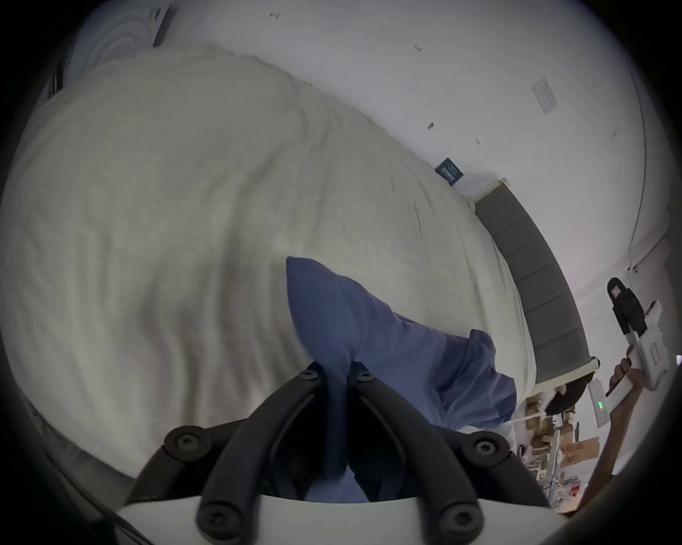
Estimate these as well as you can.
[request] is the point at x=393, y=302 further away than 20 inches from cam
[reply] No
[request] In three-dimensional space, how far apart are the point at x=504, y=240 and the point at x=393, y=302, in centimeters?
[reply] 103.1 centimeters
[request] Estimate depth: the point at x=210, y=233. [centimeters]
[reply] 15.6 centimeters
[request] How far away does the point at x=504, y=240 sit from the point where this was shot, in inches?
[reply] 33.6 inches
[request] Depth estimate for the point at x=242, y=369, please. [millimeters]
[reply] 128 millimeters
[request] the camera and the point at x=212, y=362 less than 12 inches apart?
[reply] Yes
